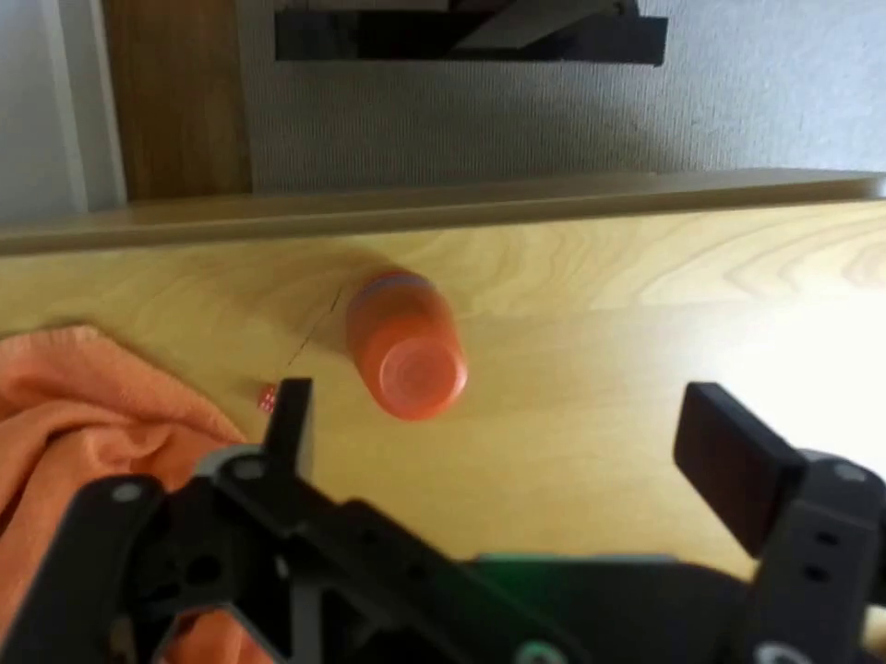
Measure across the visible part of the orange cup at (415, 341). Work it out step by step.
Real span ≈ 6.3 cm
Edges: (355, 365), (454, 327)
Span in the image = √((454 - 355)² + (365 - 327)²) = 106 px
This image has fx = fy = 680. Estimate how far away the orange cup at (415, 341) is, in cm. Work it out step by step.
Distance = focal length · real span / span in the image = 680 · 6.3 / 106 = 40.4 cm
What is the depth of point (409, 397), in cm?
38.6
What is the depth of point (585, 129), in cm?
121.6
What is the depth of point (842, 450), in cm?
53.9
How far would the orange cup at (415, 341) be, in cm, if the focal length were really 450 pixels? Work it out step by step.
Distance = focal length · real span / span in the image = 450 · 6.3 / 106 = 26.7 cm
